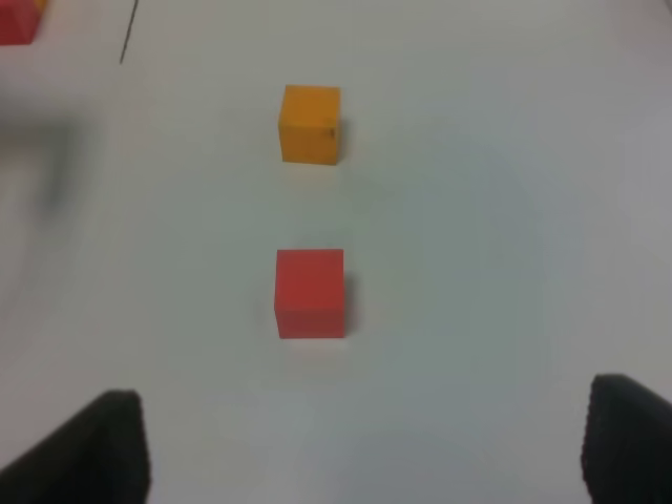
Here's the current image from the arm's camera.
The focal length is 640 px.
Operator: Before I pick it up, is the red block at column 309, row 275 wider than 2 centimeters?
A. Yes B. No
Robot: A
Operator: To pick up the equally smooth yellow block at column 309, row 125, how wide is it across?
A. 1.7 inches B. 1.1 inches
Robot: A
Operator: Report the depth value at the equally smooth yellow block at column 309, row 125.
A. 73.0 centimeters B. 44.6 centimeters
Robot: B
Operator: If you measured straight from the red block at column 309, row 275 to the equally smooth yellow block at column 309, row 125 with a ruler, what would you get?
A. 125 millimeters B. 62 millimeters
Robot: A
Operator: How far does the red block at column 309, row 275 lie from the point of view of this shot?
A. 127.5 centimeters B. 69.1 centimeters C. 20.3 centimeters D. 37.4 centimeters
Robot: D
